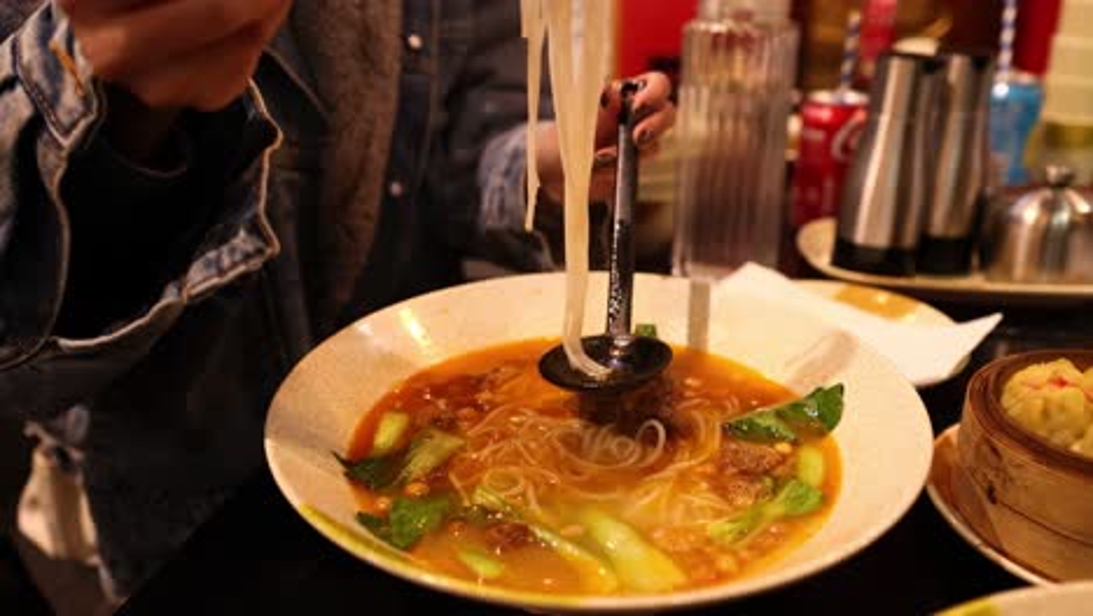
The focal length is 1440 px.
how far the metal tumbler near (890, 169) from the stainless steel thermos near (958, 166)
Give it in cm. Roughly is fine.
4 cm.
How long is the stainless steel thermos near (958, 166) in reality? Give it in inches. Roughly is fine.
5 in.
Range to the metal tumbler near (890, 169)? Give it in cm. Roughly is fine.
82 cm.
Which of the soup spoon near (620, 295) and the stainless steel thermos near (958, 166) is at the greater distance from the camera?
The stainless steel thermos.
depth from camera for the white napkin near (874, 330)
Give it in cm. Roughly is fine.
71 cm.
